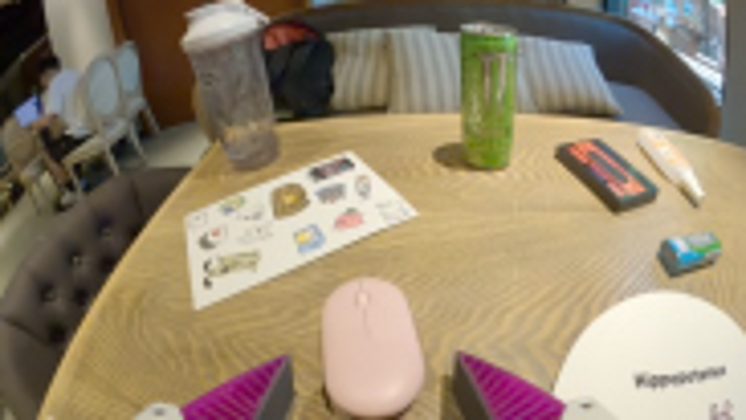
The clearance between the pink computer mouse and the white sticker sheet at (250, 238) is 7cm.
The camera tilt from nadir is 53 degrees.
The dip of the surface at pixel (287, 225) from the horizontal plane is 1 degree.
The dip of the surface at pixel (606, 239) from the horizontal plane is 0 degrees.
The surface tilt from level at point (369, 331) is 2 degrees.
